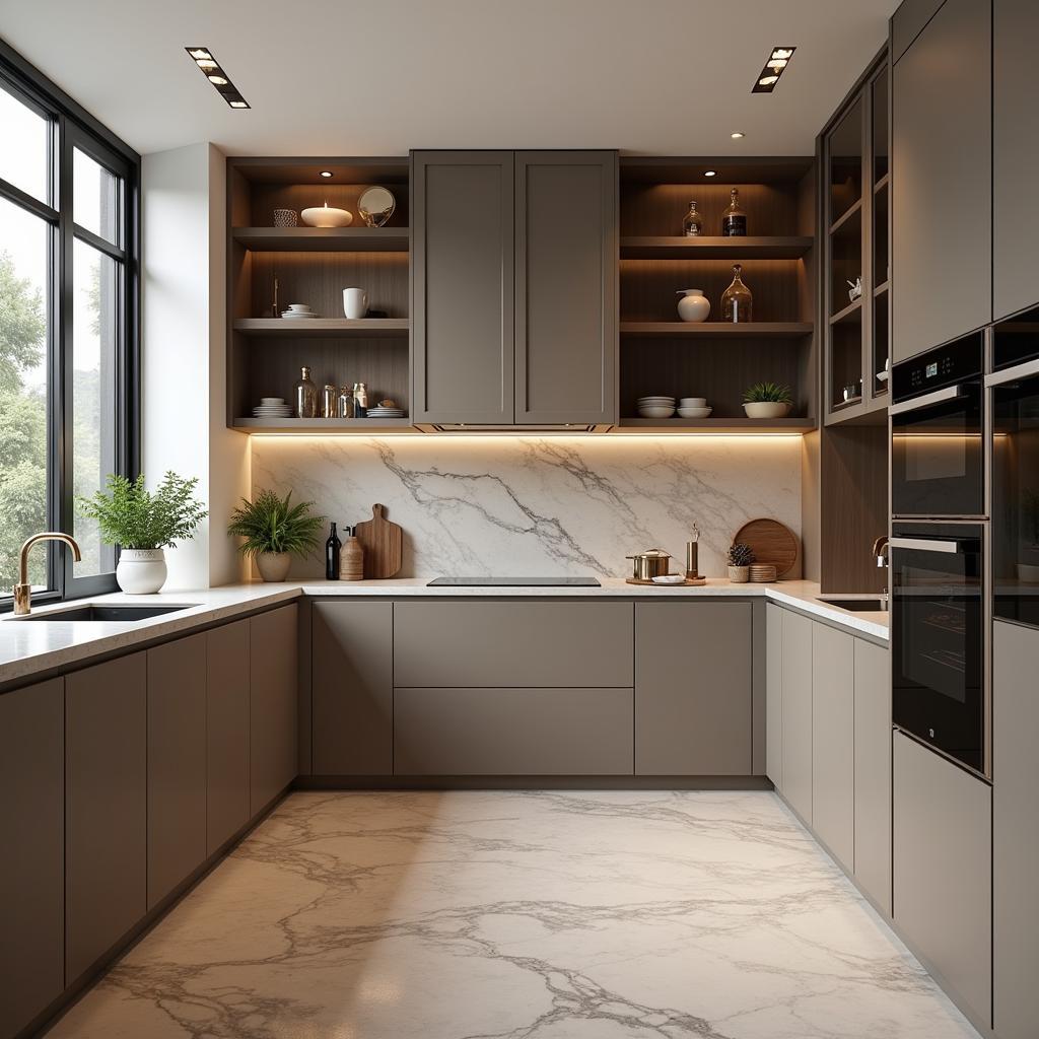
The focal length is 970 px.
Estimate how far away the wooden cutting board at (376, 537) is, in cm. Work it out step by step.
Edge pixels: (375, 504), (389, 579)
Real span ~ 35.4 cm
Span in the image = sqrt((389 - 375)**2 + (579 - 504)**2) = 76 px
Depth = focal length * real span / span in the image = 970 * 35.4 / 76 = 451.8 cm
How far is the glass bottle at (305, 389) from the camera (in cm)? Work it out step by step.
Edge pixels: (306, 366), (306, 418)
Real span ~ 22.9 cm
Span in the image = 418 - 366 = 52 px
Depth = focal length * real span / span in the image = 970 * 22.9 / 52 = 427.2 cm
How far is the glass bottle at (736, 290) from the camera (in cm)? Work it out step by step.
Edge pixels: (736, 264), (736, 323)
Real span ~ 26.0 cm
Span in the image = 323 - 264 = 59 px
Depth = focal length * real span / span in the image = 970 * 26.0 / 59 = 427.5 cm
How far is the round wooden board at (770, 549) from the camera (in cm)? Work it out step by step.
Edge pixels: (733, 544), (800, 545)
Real span ~ 30.7 cm
Span in the image = sqrt((800 - 733)**2 + (545 - 544)**2) = 67 px
Depth = focal length * real span / span in the image = 970 * 30.7 / 67 = 444.5 cm
